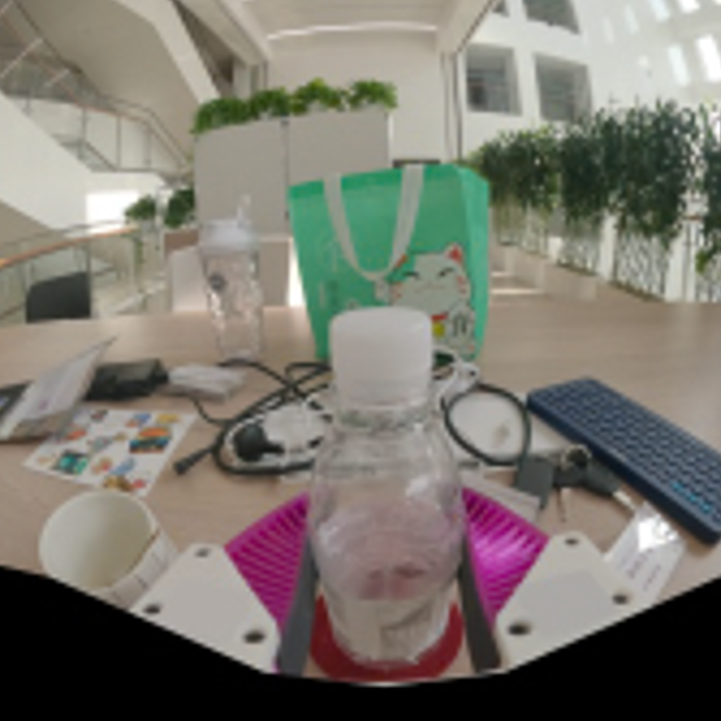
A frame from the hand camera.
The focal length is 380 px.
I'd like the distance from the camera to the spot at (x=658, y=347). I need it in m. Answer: 0.49 m
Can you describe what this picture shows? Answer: A gripper is around a clear bottle with a white cap on a cluttered table, with a green cat-decorated bag, cables, a keyboard and a cup nearby, in a bright building with plants.
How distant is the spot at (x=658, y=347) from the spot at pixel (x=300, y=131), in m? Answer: 2.63 m
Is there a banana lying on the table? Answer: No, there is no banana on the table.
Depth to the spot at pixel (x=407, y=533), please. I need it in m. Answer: 0.10 m
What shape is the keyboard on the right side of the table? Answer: A long rectangle
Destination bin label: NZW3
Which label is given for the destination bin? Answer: The destination bin label is NZW3.
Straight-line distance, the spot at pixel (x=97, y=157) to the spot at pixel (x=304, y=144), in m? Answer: 3.56 m
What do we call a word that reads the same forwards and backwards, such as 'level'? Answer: A word that reads the same in both directions is called a palindrome.
